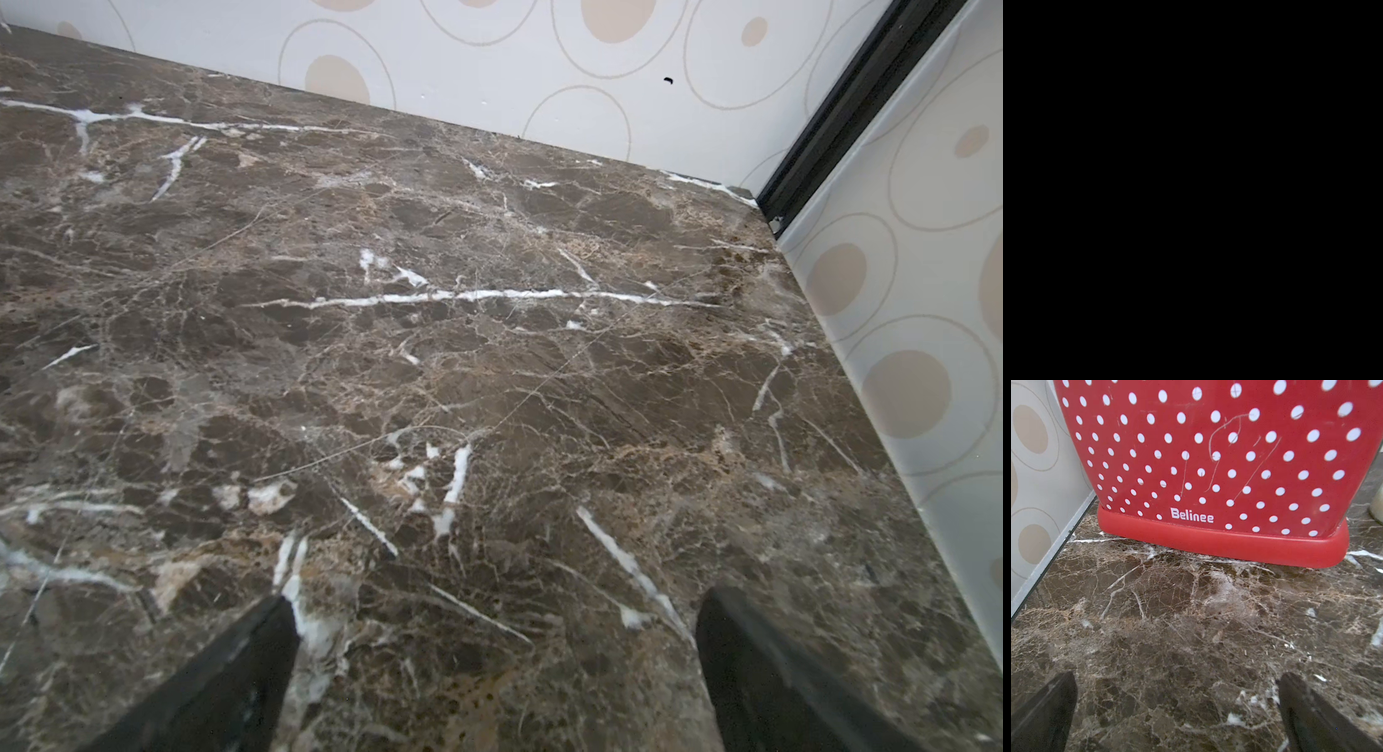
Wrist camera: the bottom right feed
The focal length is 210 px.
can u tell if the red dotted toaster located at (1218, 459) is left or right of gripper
right
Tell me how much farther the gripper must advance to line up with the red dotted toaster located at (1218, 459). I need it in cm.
about 11.0 centimeters
